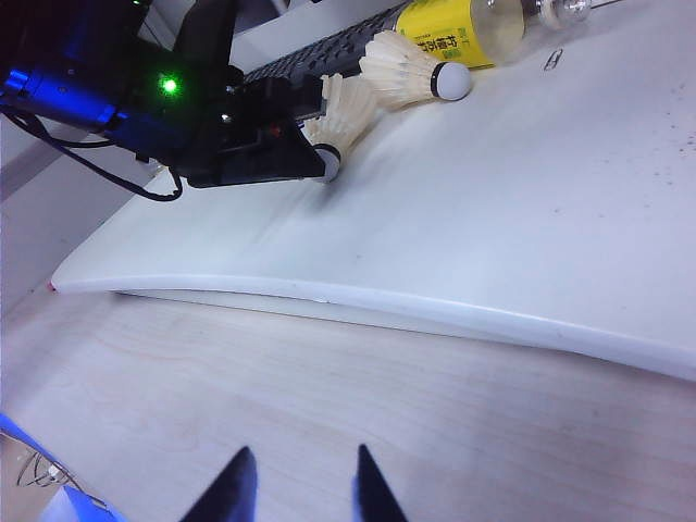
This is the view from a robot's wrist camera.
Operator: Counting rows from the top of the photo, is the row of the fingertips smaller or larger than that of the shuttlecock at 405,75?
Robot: larger
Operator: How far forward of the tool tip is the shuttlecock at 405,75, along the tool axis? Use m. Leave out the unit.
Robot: 0.340
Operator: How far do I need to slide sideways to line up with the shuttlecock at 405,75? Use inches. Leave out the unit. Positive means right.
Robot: +1.6
